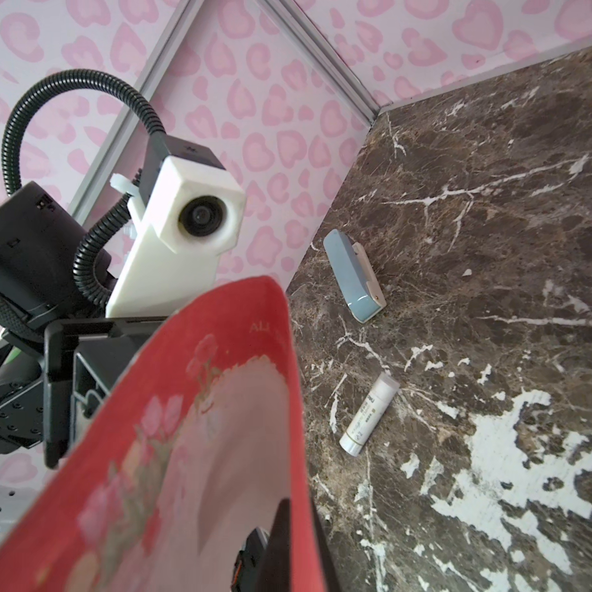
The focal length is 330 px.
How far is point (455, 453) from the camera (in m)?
0.319
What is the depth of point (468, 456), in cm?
30.9
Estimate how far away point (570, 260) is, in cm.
31.2
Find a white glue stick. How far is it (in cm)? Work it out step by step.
Pixel: (384, 389)
Opposite edges: (346, 451), (391, 377)
Apparent size = √((391 − 346)² + (451 − 377)²) = 87 px
Real size ≈ 9.7 cm
Distance = focal length × real size / apparent size = 330 × 9.7 / 87 = 36.8 cm
